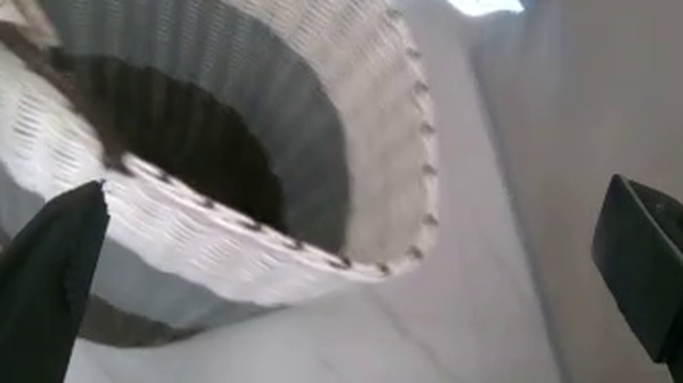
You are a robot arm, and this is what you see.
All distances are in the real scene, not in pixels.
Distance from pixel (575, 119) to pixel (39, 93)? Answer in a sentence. Measured in 3D, the distance from pixel (39, 93) to pixel (575, 119) is 963 mm.
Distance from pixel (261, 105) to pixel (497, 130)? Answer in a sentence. Measured in 3D, the distance from pixel (497, 130) to pixel (261, 105) is 661 mm.
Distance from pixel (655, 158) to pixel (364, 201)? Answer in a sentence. Measured in 3D, the distance from pixel (364, 201) to pixel (655, 158) is 608 mm.
